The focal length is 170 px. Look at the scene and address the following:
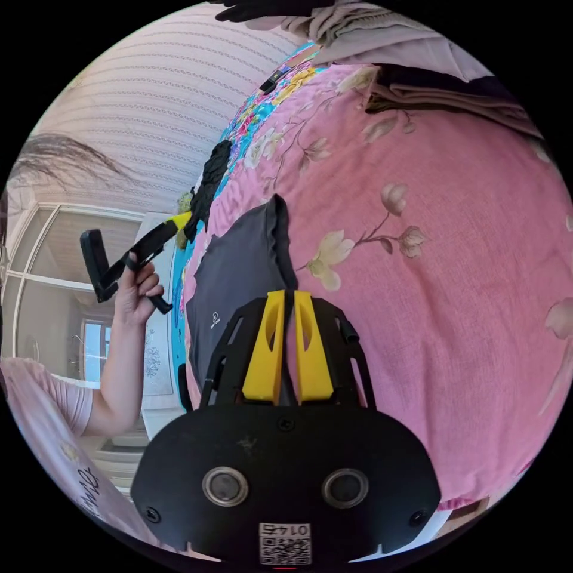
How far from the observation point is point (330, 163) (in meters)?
0.17

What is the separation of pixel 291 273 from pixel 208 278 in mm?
338

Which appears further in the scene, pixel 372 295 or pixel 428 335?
pixel 372 295

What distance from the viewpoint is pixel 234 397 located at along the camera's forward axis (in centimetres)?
5.6

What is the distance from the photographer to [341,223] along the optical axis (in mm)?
150

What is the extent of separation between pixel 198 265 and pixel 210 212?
7.84 inches

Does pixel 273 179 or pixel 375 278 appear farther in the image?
pixel 273 179

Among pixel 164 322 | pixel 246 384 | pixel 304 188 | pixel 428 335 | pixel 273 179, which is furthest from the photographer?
pixel 164 322

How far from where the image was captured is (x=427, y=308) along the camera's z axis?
3.57 inches

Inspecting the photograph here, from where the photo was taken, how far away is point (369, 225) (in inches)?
5.03

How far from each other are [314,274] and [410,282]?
0.09m

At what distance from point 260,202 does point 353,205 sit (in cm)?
19.8

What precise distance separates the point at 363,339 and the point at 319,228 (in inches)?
4.67

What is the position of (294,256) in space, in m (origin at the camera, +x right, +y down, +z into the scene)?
(0.009, -0.042, 0.195)

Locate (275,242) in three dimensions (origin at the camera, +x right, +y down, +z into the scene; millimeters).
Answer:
(-15, -65, 211)

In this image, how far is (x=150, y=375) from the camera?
0.90 meters

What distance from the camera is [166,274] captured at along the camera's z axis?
1.29m

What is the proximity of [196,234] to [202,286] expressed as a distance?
491 mm

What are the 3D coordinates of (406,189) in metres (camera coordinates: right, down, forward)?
(0.099, -0.084, 0.101)

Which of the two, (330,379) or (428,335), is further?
(428,335)

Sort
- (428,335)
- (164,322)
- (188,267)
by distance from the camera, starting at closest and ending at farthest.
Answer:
(428,335)
(188,267)
(164,322)

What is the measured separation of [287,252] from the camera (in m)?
0.20

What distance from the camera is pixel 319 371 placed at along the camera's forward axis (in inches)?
2.64
